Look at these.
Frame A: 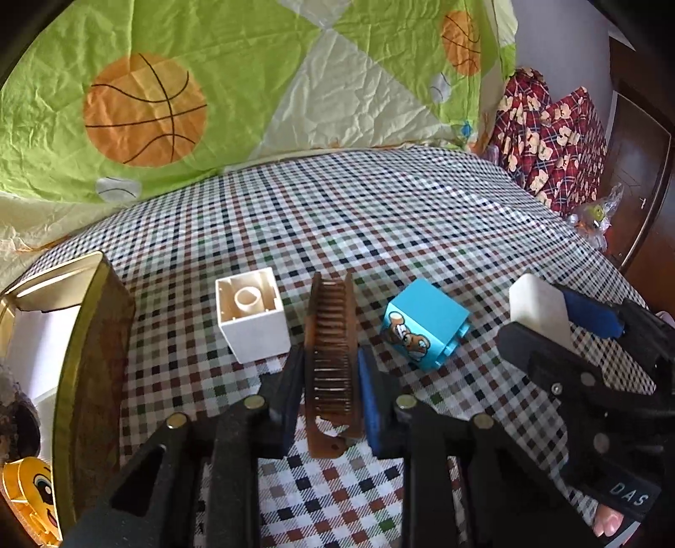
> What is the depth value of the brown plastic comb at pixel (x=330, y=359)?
11.8 centimetres
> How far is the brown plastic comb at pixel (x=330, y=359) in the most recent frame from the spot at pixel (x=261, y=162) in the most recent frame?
31.2 centimetres
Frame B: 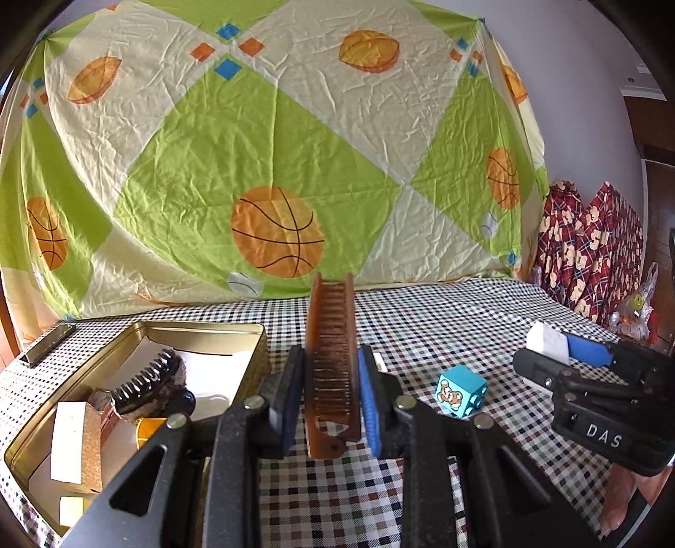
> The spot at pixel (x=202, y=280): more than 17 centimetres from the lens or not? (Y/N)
Y
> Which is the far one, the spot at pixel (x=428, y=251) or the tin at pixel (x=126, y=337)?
the spot at pixel (x=428, y=251)
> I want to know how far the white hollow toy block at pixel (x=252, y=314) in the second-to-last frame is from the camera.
11.8 centimetres
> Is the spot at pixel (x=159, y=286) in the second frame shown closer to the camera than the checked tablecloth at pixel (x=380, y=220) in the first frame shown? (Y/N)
N
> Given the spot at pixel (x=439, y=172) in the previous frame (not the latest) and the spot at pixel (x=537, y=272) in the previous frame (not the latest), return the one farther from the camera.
the spot at pixel (x=439, y=172) in the previous frame (not the latest)
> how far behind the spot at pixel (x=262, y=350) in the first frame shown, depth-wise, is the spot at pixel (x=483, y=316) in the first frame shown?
3.5 centimetres
